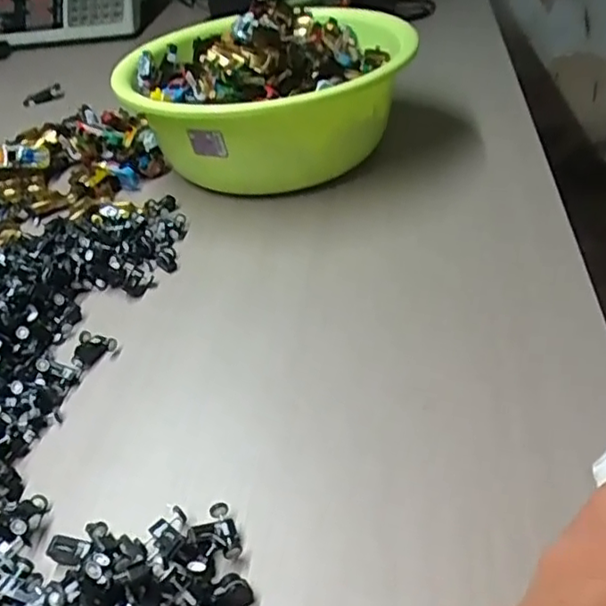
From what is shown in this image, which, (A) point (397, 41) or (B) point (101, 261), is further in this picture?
(A) point (397, 41)

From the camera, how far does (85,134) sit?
720 millimetres

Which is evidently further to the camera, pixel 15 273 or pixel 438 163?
pixel 438 163

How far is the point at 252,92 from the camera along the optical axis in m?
0.617

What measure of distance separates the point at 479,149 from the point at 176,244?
1.129 ft

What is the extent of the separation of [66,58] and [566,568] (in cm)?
131.8

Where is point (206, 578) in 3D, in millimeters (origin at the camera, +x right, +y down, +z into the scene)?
(-52, 150, 327)

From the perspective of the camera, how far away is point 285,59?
0.617 meters

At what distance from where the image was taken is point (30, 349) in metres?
0.472

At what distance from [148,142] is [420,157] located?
32.6cm

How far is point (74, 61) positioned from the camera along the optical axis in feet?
4.149

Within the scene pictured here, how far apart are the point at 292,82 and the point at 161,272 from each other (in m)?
0.238

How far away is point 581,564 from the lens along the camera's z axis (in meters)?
0.253

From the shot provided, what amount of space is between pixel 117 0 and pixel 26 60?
0.232m

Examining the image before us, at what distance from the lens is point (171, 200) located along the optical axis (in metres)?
0.652

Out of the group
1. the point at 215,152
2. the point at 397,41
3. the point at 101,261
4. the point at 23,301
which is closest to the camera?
the point at 23,301

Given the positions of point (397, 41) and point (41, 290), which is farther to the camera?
point (397, 41)

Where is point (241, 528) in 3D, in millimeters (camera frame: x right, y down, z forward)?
(-35, 129, 346)

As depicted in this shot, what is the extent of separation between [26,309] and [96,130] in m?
0.318

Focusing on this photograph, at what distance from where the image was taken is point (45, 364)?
44.7 cm

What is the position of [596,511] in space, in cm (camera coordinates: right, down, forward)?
(13.3, 9.5, 27.8)

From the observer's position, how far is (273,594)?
32.0cm

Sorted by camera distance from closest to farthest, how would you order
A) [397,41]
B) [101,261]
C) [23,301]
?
[23,301] < [101,261] < [397,41]
